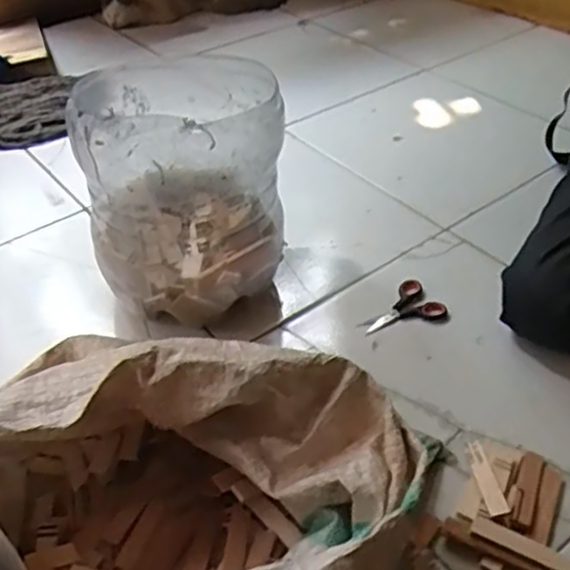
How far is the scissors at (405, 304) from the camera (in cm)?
88.6
